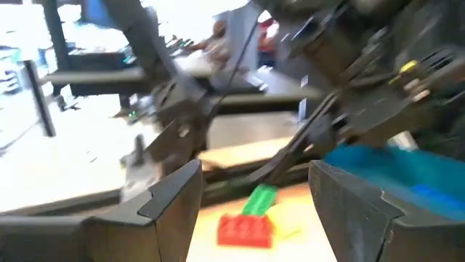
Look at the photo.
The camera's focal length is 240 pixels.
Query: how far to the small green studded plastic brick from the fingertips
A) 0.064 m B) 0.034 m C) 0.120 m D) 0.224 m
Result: D) 0.224 m
